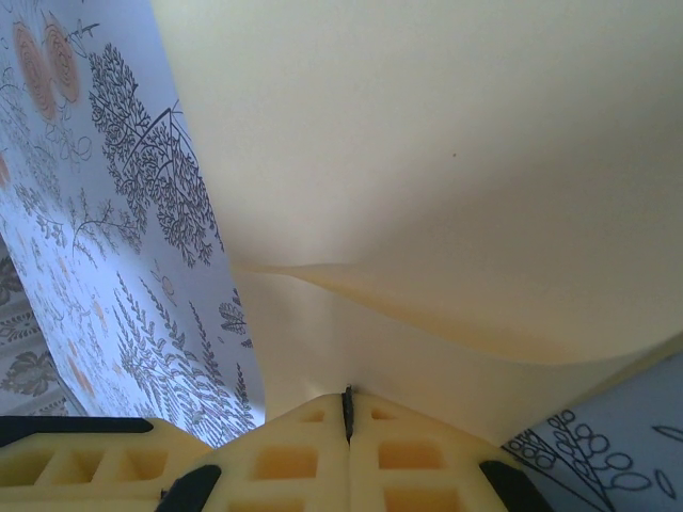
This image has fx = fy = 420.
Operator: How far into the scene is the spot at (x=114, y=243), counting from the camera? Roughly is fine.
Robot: The camera is separated from the spot at (x=114, y=243) by 18 cm.
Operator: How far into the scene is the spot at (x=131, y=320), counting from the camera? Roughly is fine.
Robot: The camera is separated from the spot at (x=131, y=320) by 20 cm.
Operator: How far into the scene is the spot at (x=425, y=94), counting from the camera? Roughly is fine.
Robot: The camera is separated from the spot at (x=425, y=94) by 6 cm.
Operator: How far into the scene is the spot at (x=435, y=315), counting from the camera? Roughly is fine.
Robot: The camera is separated from the spot at (x=435, y=315) by 7 cm.
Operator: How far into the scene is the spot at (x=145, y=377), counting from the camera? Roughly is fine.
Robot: The camera is separated from the spot at (x=145, y=377) by 22 cm.
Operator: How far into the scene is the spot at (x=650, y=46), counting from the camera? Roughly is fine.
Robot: The camera is separated from the spot at (x=650, y=46) by 4 cm.
